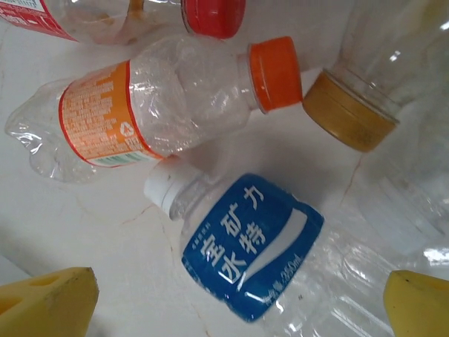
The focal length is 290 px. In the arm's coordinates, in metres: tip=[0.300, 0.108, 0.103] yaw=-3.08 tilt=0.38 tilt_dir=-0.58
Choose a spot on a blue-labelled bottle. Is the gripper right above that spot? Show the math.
Blue-labelled bottle: pixel (252, 256)
Going straight down, the gripper lands at: (271, 226)
Error right in the image: about -0.007 m
Error up in the image: about -0.013 m
Image right, in the arm's axes = (cos(yaw), sin(yaw)) = (cos(-3.08), sin(-3.08)) = (-0.998, -0.062)
Image up, in the arm's axes = (-sin(yaw), cos(yaw)) = (0.062, -0.998)
Move = error right * image right + error up * image up = -0.007 * (-0.998, -0.062) + (-0.013) * (0.062, -0.998) = (0.006, 0.013) m
Goal = tip + move = (0.300, 0.108) + (0.006, 0.013) = (0.306, 0.121) m
Length of the move = sqrt(0.006^2 + 0.013^2) = 0.014 m
Lined up (within 0.02 m)? 0.014 < 0.02, so yes
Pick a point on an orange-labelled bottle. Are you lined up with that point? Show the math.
Orange-labelled bottle: pixel (148, 111)
Going straight down, the gripper lands at: (271, 226)
Error right in the image: about -0.055 m
Error up in the image: about 0.053 m
Image right, in the arm's axes = (cos(yaw), sin(yaw)) = (cos(-3.08), sin(-3.08)) = (-0.998, -0.062)
Image up, in the arm's axes = (-sin(yaw), cos(yaw)) = (0.062, -0.998)
Move = error right * image right + error up * image up = -0.055 * (-0.998, -0.062) + 0.053 * (0.062, -0.998) = (0.058, -0.049) m
Goal = tip + move = (0.300, 0.108) + (0.058, -0.049) = (0.358, 0.059) m
Length of the move = sqrt(0.058^2 + (-0.049)^2) = 0.076 m
Lined up (within 0.02 m)? 0.076 >= 0.02, so no
